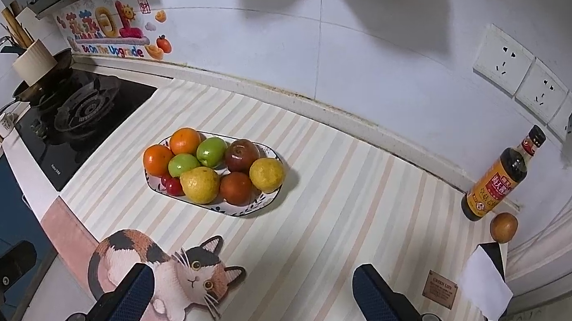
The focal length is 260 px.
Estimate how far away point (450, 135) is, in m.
0.36
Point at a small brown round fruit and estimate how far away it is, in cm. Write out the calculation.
Pixel: (234, 185)
Opposite edges: (233, 205), (238, 172)
Size in pixels = √((238 - 233)² + (205 - 172)²) = 33 px
Real size ≈ 5.4 cm
Depth = focal length × real size / size in pixels = 260 × 5.4 / 33 = 42.5 cm
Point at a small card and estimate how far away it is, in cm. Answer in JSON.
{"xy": [441, 289], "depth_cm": 33.0}
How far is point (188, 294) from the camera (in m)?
0.38
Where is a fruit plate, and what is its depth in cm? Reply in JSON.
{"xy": [262, 200], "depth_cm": 43.4}
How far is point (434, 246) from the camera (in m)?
0.37
